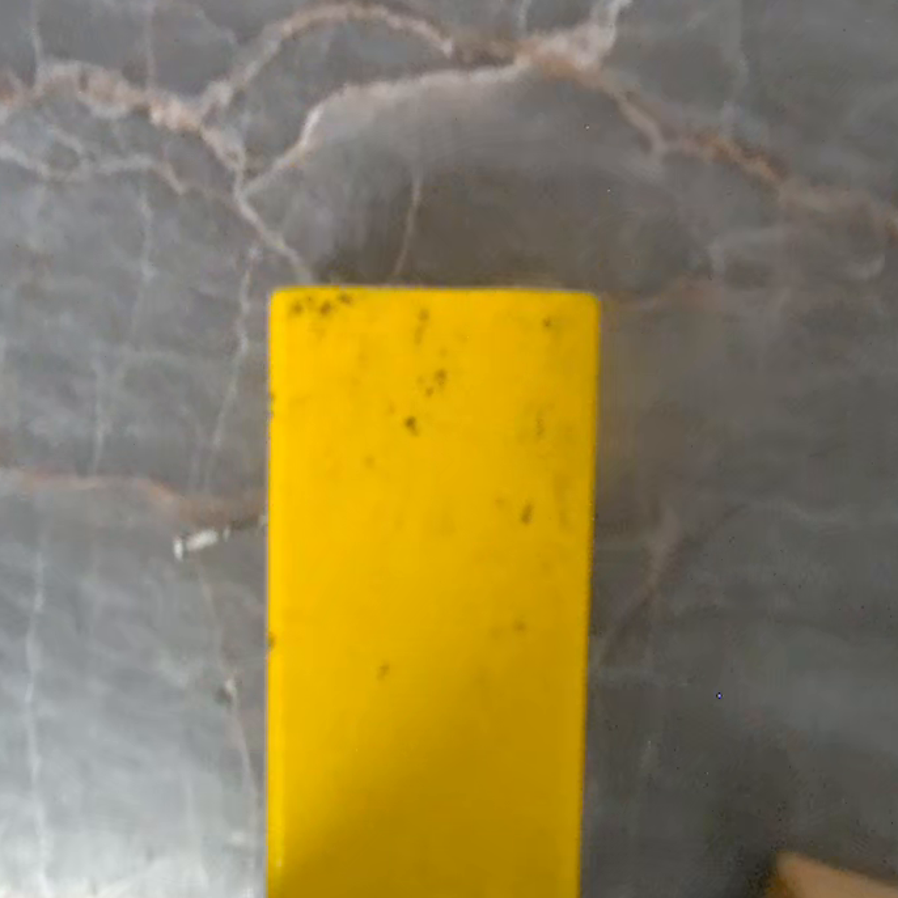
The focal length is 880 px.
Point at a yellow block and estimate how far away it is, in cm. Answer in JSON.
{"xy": [433, 859], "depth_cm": 8.1}
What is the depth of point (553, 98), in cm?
9.1
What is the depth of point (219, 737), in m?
0.100
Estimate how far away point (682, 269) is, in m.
0.093
